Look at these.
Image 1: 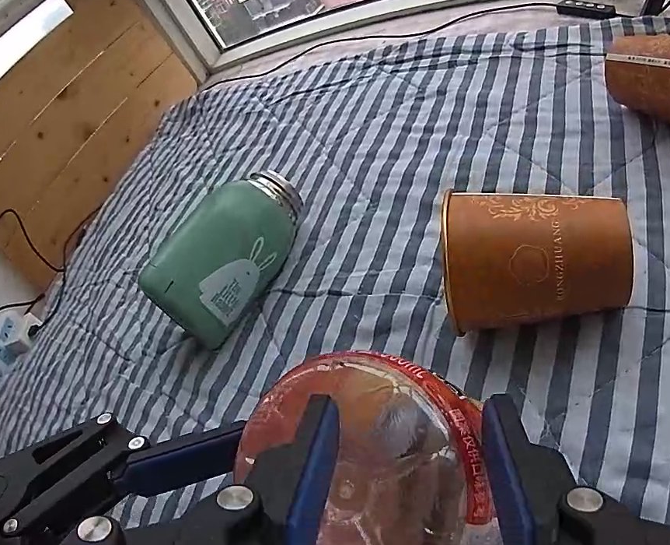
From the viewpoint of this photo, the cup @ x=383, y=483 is 12 centimeters away.
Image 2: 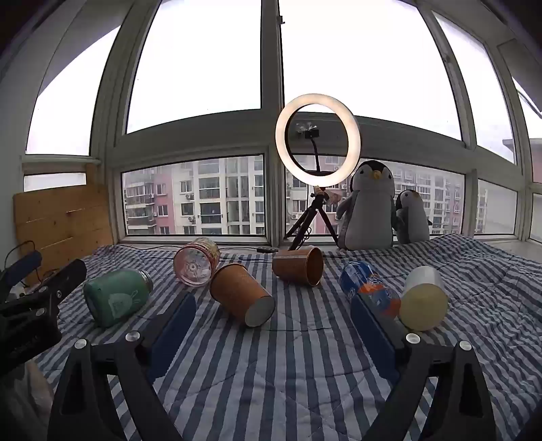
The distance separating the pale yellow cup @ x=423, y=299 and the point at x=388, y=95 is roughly 77 centimeters.
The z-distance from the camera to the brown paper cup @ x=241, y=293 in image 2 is 27 centimeters.
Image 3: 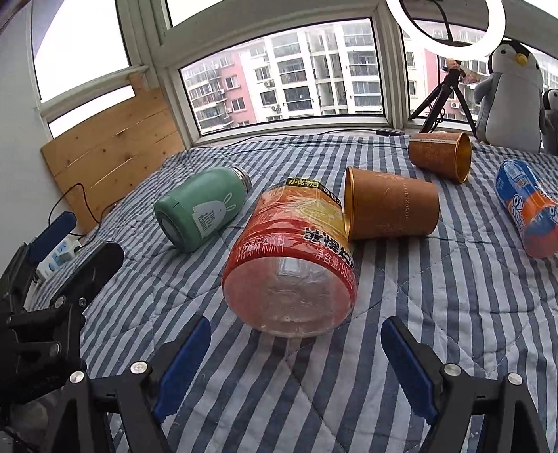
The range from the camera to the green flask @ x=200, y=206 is 26 centimeters.
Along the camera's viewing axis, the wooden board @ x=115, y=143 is 56 centimeters out.
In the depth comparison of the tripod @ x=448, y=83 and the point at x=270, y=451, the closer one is the point at x=270, y=451.
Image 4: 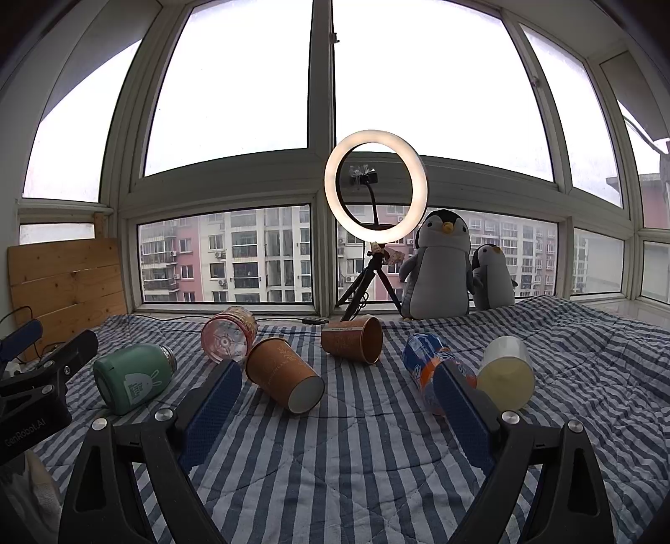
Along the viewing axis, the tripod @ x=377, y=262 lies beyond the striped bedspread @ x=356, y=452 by 39 centimeters.
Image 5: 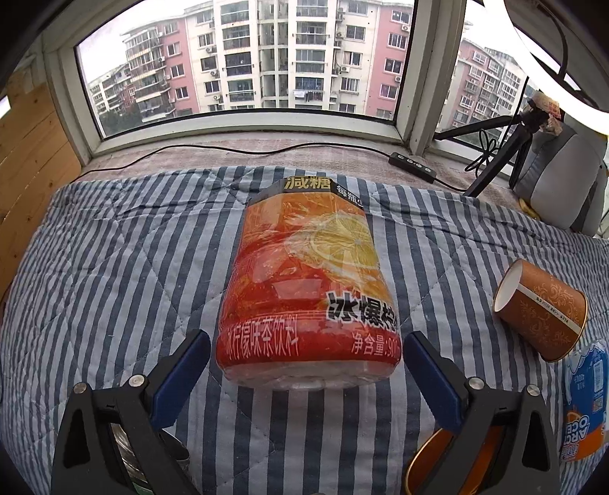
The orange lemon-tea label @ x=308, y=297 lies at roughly 8 centimeters from the camera.
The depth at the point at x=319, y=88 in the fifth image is 30 centimeters.
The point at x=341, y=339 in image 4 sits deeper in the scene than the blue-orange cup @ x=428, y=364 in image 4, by 12 centimeters.
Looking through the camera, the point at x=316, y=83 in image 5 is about 29 centimeters away.
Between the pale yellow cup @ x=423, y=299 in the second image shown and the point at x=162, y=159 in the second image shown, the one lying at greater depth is the point at x=162, y=159 in the second image shown.
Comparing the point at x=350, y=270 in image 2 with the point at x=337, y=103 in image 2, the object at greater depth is the point at x=337, y=103 in image 2.
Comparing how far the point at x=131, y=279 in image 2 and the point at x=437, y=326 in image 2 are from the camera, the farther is the point at x=131, y=279 in image 2.
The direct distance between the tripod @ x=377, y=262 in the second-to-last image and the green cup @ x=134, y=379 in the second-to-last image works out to 53 centimeters.
